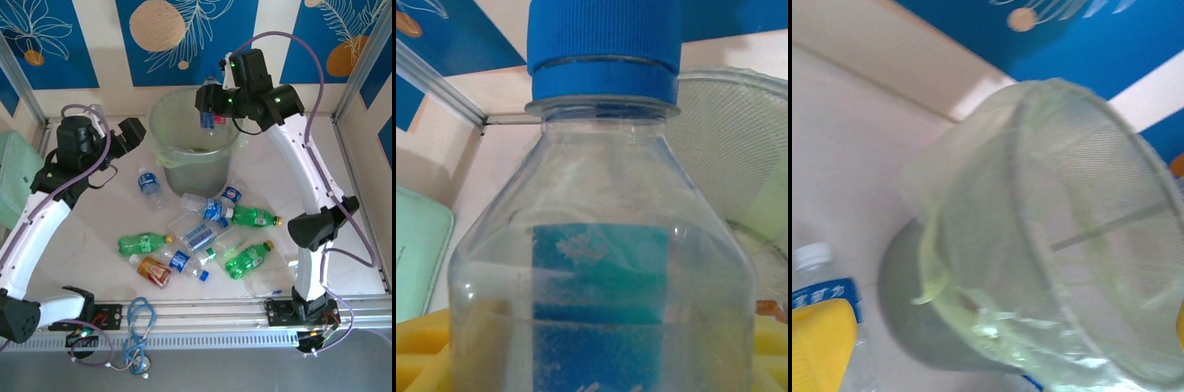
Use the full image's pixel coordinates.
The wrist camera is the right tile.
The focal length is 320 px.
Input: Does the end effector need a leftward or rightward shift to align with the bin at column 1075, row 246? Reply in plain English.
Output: Relative to the gripper, the bin at column 1075, row 246 is on the right.
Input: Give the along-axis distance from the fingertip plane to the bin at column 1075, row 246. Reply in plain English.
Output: In the pointing direction, the distance still to close between the jaws and the bin at column 1075, row 246 is 29.6 cm.
